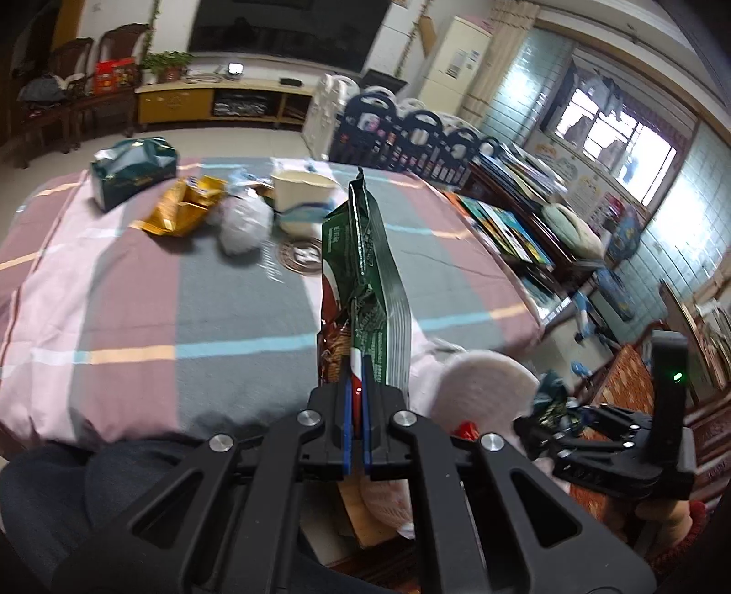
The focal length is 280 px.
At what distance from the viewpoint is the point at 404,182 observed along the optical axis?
68.9 cm

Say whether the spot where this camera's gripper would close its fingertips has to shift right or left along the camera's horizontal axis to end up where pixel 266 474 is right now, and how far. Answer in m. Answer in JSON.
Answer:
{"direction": "left", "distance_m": 0.020}

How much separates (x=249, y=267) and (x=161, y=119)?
2.258 metres

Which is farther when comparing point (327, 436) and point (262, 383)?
point (262, 383)

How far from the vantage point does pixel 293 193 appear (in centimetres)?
36.0

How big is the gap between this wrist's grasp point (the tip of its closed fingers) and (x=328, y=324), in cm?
2.4

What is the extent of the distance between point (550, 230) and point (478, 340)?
57.0 cm

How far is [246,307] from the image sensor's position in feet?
0.970

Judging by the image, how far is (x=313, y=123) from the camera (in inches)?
71.66

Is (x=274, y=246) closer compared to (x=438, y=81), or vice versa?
(x=274, y=246)

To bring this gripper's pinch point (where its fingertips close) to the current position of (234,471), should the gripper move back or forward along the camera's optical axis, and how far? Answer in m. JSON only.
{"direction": "back", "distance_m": 0.074}

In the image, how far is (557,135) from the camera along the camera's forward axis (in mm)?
2602

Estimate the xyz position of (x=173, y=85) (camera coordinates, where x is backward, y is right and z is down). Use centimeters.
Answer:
(-135.6, -137.9, -159.5)

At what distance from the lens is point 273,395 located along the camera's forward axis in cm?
24.1

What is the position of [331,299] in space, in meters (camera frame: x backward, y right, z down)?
(-0.144, -0.011, 0.003)

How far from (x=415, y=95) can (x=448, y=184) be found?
1.284 m

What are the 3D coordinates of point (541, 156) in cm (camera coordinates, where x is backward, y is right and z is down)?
(-291.9, 260.7, -190.5)

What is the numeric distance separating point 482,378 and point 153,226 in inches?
20.49

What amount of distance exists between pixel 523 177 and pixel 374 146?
43.90 inches

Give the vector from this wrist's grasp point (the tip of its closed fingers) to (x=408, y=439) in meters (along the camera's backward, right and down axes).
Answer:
(0.060, 0.016, 0.006)

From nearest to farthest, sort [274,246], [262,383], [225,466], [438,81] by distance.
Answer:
[225,466] → [262,383] → [274,246] → [438,81]

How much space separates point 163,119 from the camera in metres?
1.514

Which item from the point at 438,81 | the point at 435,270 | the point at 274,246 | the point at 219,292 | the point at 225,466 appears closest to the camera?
the point at 225,466

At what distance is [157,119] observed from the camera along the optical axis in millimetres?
1478

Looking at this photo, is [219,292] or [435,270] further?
[435,270]

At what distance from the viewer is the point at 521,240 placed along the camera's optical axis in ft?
2.031

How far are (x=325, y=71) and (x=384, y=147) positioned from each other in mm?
1336
